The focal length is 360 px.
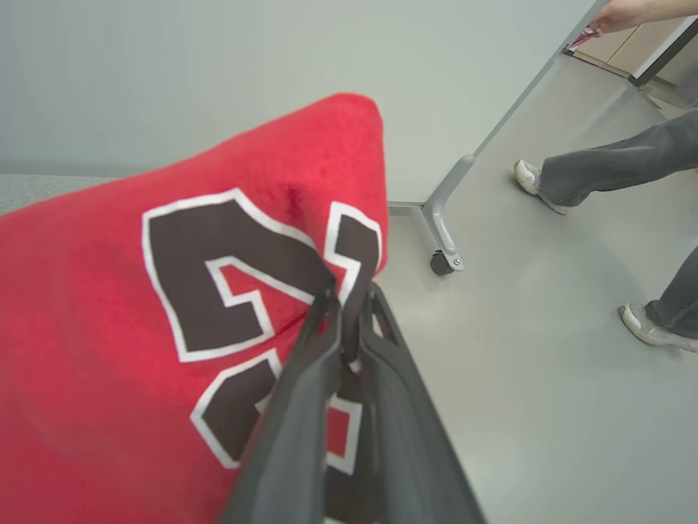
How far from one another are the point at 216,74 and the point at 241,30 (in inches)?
2.80

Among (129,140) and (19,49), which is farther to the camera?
(129,140)

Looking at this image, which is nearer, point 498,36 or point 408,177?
point 498,36

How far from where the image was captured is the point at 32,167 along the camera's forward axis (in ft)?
1.680

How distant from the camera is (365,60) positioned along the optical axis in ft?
1.818

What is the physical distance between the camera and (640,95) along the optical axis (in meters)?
2.955

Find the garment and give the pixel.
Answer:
(89, 327)

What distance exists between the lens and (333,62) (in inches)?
21.32

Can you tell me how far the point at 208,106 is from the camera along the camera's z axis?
534mm

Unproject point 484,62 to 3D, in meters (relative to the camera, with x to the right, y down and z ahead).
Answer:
(0.236, -0.347, 0.627)

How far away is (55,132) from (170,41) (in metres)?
0.216

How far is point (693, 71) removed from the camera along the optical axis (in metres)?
3.119

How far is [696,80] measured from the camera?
313.9cm

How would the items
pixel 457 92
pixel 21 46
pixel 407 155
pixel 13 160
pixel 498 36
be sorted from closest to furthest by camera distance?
pixel 21 46
pixel 13 160
pixel 498 36
pixel 457 92
pixel 407 155

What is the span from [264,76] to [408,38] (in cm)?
22.6

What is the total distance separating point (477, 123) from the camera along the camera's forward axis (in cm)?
75.0

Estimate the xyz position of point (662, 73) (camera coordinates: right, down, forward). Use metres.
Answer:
(2.849, -1.708, 3.220)

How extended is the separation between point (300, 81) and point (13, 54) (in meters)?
0.362
